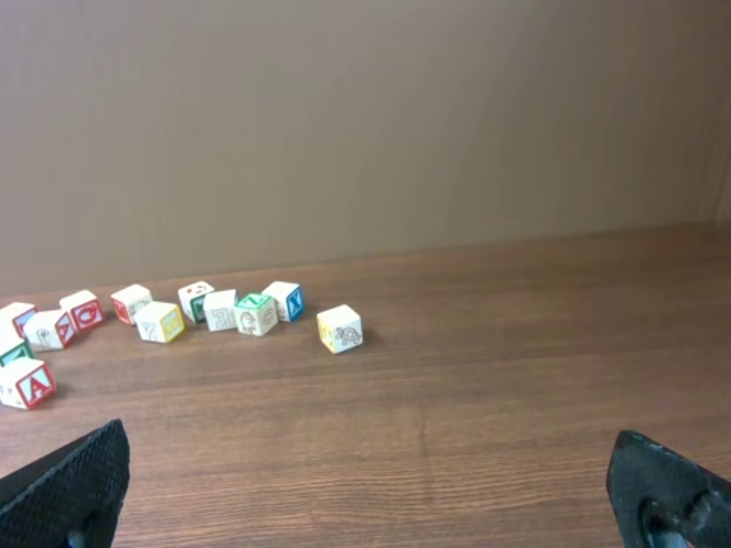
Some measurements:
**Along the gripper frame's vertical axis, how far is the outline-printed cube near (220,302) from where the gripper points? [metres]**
Down 0.162 metres

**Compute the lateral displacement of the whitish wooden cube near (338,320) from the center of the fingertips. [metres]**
Left 0.030 metres

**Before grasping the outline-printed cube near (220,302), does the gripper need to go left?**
Yes

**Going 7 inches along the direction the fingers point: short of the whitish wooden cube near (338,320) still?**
Yes

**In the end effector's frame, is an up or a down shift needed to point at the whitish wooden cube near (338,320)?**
Down

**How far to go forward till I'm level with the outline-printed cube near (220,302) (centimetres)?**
Roughly 36.7 centimetres

